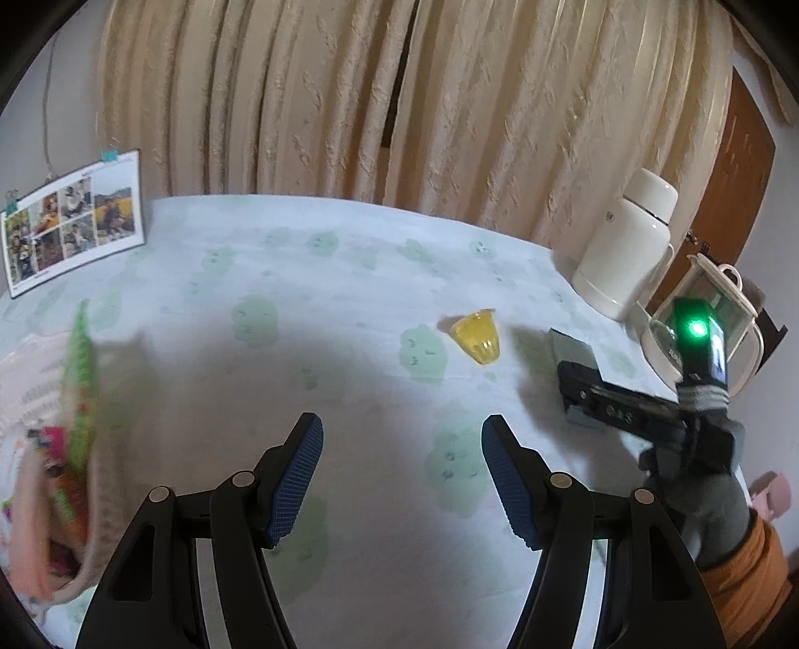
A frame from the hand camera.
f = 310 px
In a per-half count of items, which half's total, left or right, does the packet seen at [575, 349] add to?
Right.
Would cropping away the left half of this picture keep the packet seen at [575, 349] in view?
Yes.
